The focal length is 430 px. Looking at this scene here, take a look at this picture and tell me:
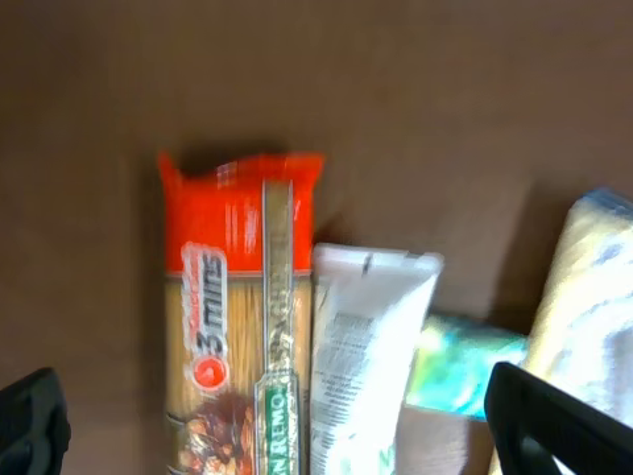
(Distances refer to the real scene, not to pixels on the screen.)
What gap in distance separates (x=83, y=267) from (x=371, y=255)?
0.17 meters

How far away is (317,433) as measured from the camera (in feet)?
0.75

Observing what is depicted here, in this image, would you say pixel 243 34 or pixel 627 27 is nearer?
pixel 243 34

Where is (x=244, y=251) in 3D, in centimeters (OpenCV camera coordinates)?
(-3.9, 0.7, 22.6)

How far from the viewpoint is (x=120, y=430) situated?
243 millimetres

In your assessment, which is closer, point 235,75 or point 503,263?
point 235,75

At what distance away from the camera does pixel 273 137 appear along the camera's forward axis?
269 millimetres

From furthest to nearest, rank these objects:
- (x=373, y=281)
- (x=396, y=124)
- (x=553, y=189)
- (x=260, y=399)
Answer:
1. (x=553, y=189)
2. (x=396, y=124)
3. (x=373, y=281)
4. (x=260, y=399)

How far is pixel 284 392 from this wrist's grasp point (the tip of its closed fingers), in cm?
14.4

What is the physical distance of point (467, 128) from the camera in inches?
11.78

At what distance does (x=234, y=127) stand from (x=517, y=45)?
8.15 inches

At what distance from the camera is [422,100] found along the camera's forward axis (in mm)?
293

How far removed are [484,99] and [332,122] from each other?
0.11 m

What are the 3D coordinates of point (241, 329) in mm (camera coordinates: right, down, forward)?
(-40, 49, 225)

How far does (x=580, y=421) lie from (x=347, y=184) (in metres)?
0.22

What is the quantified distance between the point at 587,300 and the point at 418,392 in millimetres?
122

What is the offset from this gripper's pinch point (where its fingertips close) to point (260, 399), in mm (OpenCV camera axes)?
(-21, 52, 131)

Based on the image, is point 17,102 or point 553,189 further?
point 553,189

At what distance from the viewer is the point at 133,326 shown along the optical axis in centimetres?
24.7

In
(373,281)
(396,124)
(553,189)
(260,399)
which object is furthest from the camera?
(553,189)

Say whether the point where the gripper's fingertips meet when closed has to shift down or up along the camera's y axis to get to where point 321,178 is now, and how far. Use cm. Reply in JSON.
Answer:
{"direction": "up", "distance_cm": 7.1}

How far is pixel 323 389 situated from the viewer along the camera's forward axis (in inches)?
9.23

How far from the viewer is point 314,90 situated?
0.28 meters

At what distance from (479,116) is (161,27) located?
0.22 metres

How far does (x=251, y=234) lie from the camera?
0.746ft

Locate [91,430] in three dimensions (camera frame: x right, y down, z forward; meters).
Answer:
(-0.132, 0.114, 0.239)

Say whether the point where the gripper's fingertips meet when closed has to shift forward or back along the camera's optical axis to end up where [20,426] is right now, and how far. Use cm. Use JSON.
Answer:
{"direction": "back", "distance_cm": 2.0}
